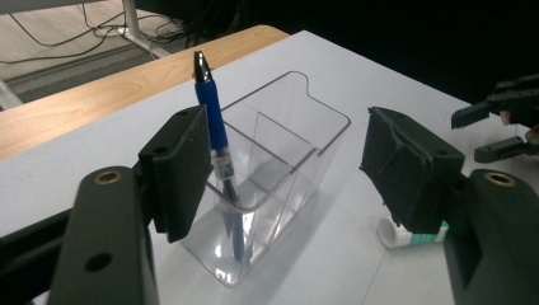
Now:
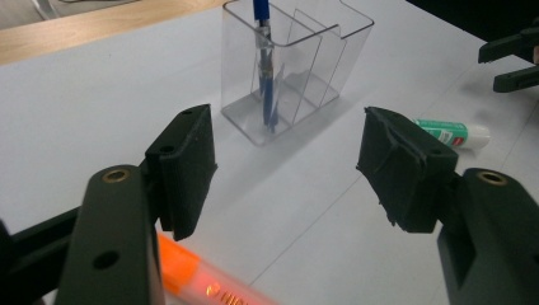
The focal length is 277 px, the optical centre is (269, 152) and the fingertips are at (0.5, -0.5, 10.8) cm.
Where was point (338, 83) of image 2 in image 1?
[318, 173]
